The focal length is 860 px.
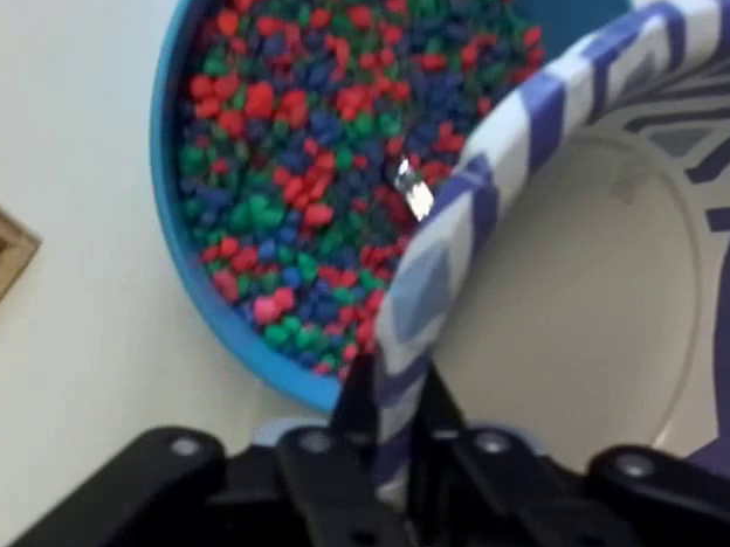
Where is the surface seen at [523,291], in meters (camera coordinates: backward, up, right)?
(-0.193, -0.004, 0.033)

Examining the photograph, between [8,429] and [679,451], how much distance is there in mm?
203

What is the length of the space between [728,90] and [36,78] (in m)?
0.20

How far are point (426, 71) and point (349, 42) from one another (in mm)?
29

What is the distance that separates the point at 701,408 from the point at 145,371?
176 millimetres

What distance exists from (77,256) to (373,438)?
0.18 meters

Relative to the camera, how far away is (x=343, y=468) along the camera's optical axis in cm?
11.7

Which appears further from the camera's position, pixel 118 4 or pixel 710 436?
pixel 118 4

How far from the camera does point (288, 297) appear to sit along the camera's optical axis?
27.2 centimetres

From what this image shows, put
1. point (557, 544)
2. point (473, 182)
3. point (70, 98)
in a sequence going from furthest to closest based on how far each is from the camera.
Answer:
1. point (70, 98)
2. point (473, 182)
3. point (557, 544)

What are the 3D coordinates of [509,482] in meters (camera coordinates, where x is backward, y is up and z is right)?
(-0.120, -0.028, 0.019)

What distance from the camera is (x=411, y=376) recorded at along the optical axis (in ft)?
0.45

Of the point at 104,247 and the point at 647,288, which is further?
the point at 104,247

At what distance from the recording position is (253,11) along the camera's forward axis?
258mm

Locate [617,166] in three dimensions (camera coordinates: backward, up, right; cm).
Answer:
(-19.3, 2.2, 5.2)

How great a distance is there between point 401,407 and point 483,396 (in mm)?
62

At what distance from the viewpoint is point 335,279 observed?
0.922 feet

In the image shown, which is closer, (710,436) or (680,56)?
(680,56)

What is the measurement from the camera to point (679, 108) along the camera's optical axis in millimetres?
183

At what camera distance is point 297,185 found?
275mm

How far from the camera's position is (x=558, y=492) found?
0.377 feet

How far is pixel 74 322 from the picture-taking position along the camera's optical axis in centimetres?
28.4

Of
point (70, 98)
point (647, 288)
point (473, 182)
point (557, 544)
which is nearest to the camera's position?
point (557, 544)
